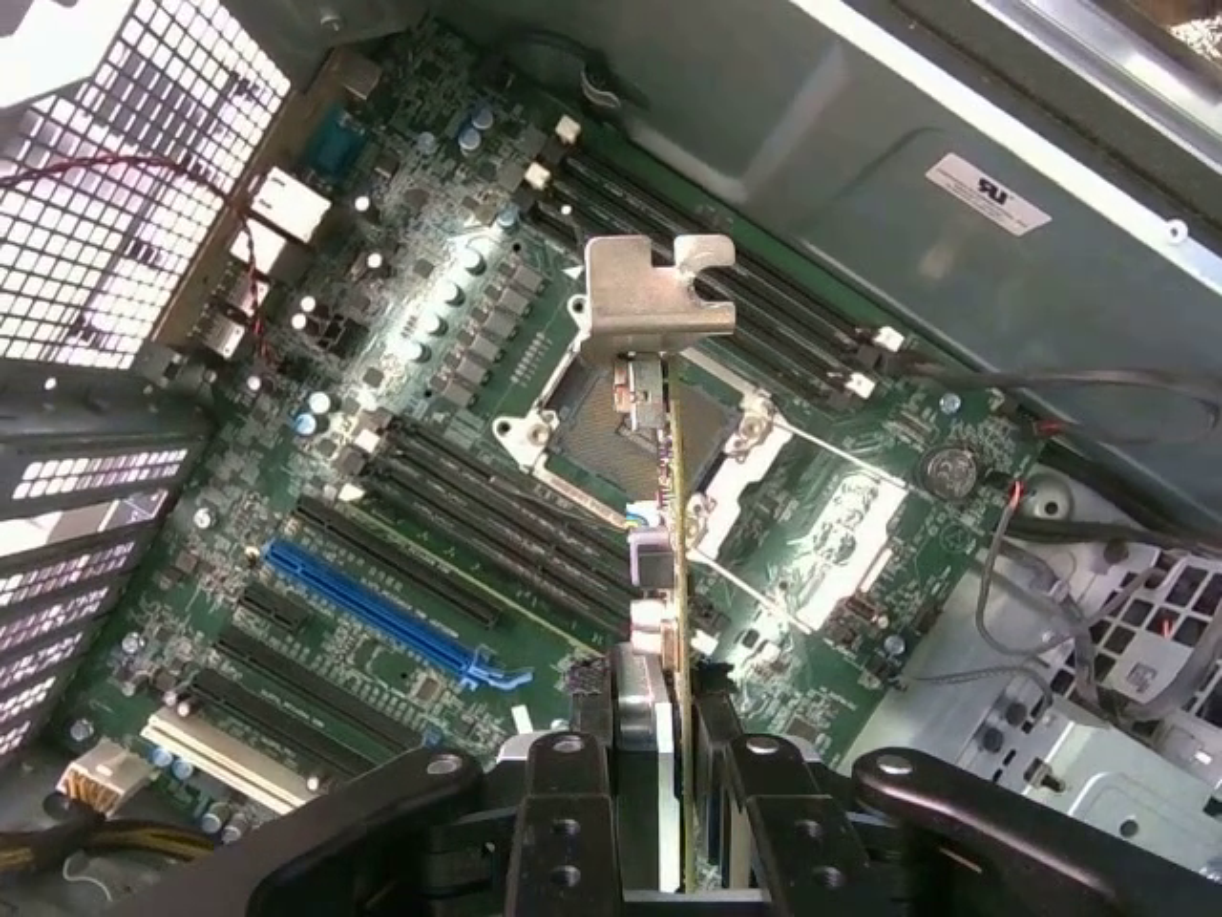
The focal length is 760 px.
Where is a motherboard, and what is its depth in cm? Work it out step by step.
Location: (384, 572)
Endpoints: (195, 341), (849, 743)
Apparent size = √((849 − 195)² + (743 − 341)²) = 768 px
Real size ≈ 30.2 cm
Depth = focal length × real size ÷ apparent size = 760 × 30.2 ÷ 768 = 29.9 cm
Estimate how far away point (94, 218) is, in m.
0.200
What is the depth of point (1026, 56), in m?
0.145
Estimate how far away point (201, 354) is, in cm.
27.9
